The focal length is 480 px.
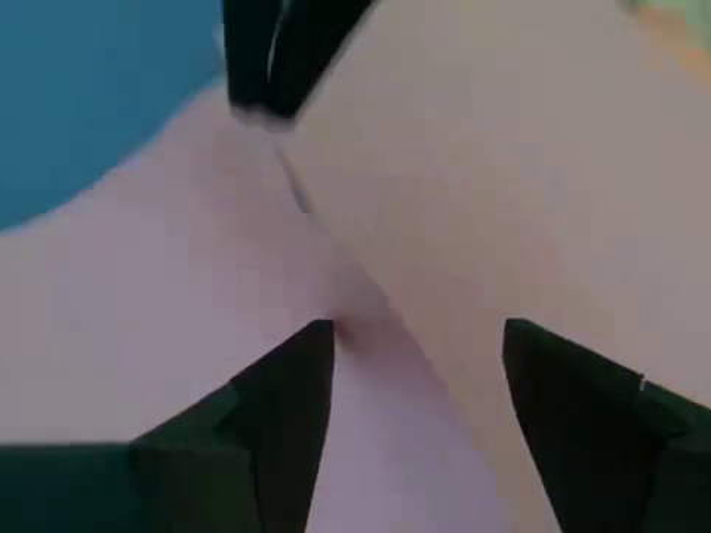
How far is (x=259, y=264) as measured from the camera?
0.631 feet

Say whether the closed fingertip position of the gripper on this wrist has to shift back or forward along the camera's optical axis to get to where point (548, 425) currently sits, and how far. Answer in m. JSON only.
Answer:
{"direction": "back", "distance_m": 0.028}

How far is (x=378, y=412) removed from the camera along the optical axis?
169 millimetres

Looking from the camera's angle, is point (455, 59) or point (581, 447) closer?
point (581, 447)

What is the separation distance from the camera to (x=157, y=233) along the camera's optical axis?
0.197m

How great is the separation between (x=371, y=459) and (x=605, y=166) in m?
0.170

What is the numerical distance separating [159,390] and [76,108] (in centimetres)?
14.2

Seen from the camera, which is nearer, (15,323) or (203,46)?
(15,323)

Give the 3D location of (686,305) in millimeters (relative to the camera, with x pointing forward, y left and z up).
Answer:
(192, -137, -16)

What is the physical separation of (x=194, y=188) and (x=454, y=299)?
0.387 ft

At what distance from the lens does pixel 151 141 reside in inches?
8.62

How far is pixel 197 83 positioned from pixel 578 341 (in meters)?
0.208

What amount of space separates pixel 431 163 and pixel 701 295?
0.128 meters

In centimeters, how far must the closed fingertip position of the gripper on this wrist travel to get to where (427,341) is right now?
7.5

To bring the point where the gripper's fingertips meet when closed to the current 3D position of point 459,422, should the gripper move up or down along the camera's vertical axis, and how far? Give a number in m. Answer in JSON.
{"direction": "down", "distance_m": 0.037}

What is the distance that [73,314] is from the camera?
0.591 ft

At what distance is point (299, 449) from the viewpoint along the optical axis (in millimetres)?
76

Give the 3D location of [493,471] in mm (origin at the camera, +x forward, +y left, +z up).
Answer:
(162, -48, -70)

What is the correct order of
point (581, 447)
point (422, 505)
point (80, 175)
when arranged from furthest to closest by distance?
point (80, 175)
point (422, 505)
point (581, 447)

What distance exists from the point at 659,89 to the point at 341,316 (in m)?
0.211

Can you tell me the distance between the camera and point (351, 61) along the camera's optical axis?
0.246m

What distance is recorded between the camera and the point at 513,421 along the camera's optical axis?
0.170m

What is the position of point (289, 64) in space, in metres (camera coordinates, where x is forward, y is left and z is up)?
(0.076, 0.010, 0.032)

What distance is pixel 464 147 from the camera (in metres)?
0.223

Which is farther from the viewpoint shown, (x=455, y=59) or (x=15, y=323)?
(x=455, y=59)

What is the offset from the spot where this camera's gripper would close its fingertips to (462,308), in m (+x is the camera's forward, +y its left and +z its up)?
(0.079, -0.027, 0.002)

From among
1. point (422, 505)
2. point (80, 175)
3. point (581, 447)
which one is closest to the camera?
point (581, 447)
